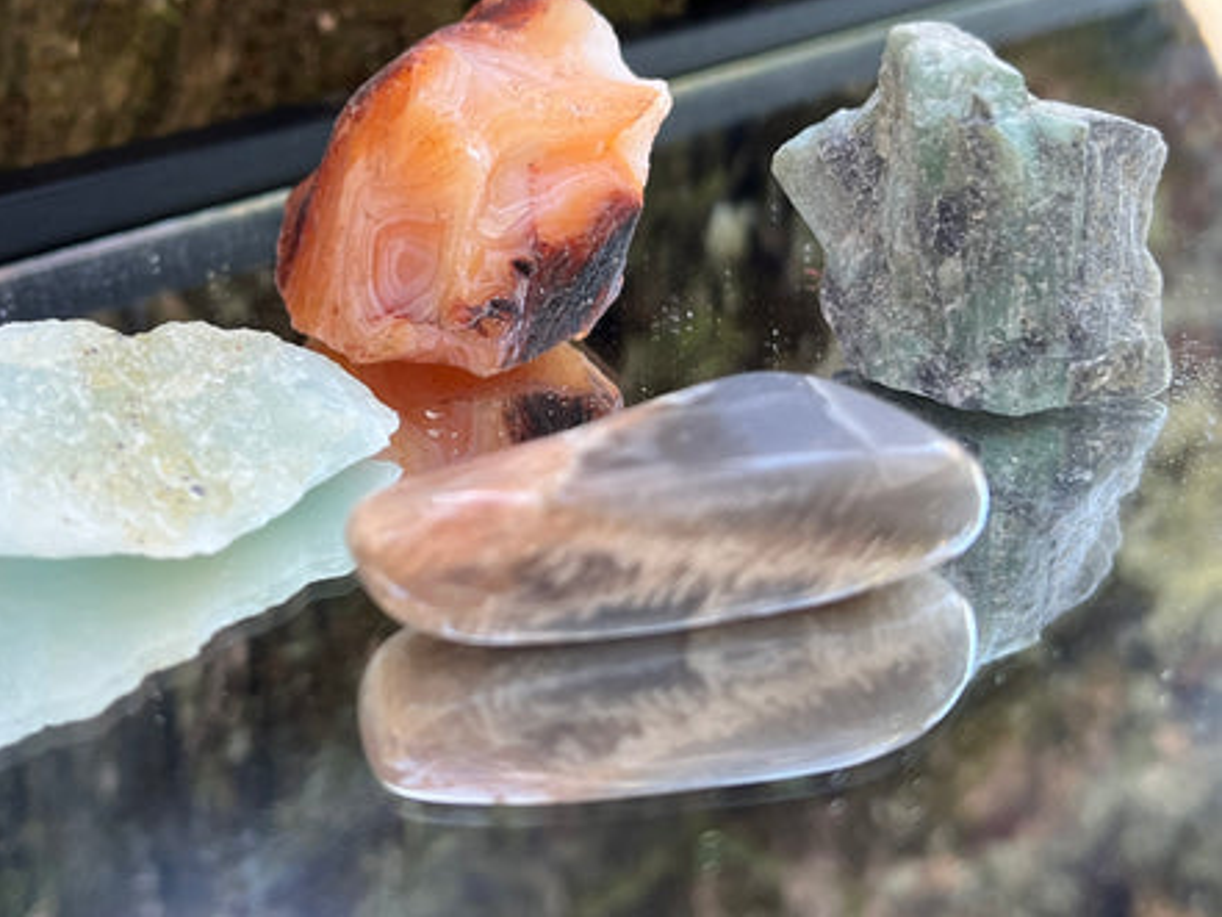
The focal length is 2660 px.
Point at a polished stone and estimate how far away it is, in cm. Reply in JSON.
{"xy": [674, 513], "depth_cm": 17.3}
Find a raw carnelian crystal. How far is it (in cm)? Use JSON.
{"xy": [477, 189], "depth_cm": 20.7}
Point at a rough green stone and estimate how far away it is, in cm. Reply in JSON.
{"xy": [982, 234], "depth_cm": 19.9}
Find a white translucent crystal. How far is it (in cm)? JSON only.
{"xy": [98, 444], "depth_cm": 18.8}
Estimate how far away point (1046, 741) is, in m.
0.17
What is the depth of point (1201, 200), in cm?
24.6
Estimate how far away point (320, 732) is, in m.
0.17
